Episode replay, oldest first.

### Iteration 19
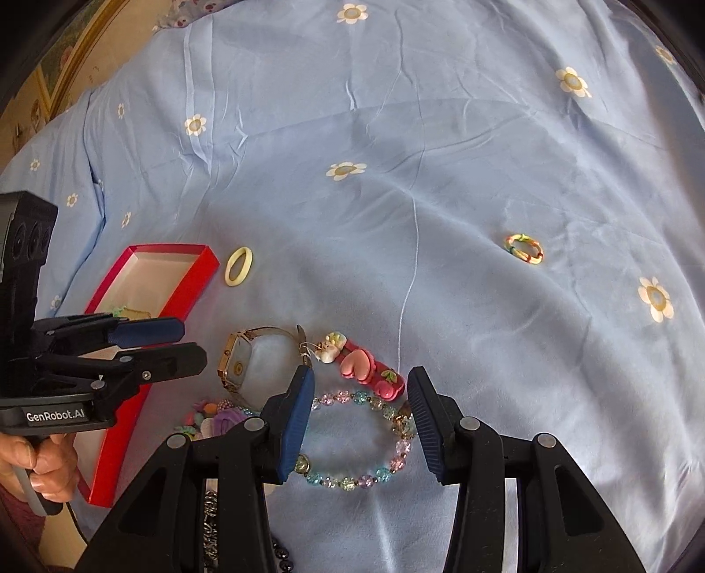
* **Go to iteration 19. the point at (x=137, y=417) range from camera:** 0.160 m

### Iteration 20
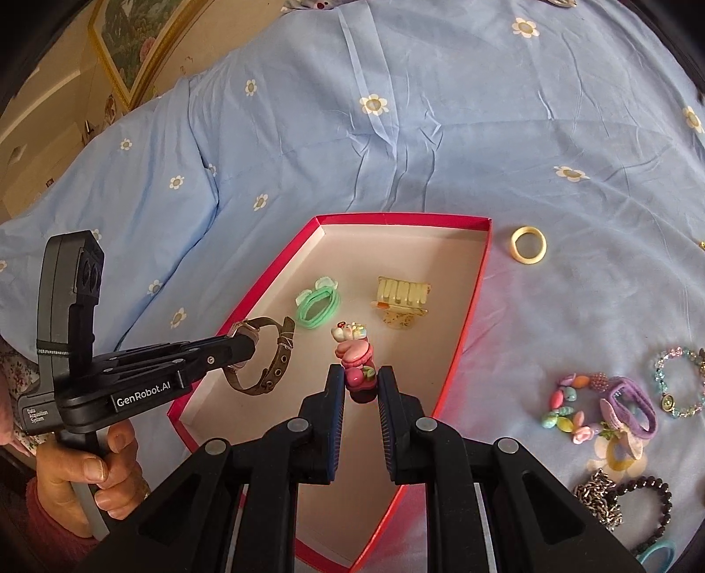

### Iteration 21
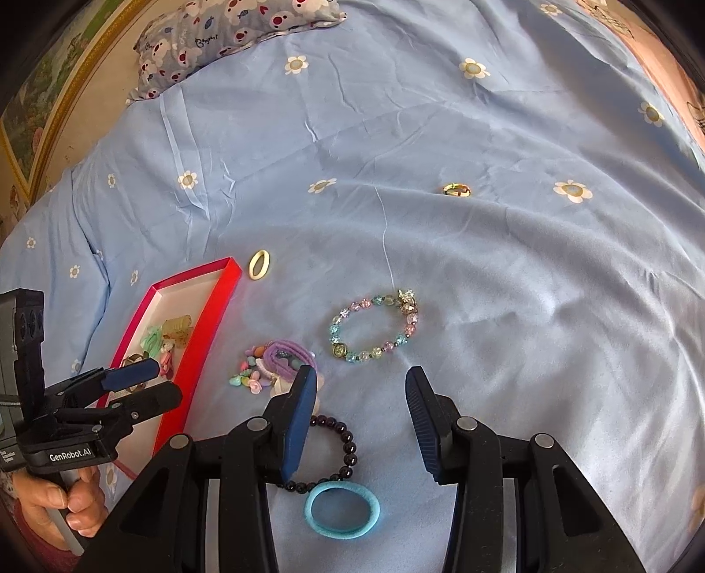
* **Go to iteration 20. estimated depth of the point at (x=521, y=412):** 0.131 m
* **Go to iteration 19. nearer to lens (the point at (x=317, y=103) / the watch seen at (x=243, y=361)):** the watch seen at (x=243, y=361)
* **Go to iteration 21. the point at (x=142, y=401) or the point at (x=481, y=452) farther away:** the point at (x=142, y=401)
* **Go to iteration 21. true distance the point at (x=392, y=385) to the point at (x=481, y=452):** 0.102 m
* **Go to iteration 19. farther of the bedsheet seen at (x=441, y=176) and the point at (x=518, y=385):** the bedsheet seen at (x=441, y=176)
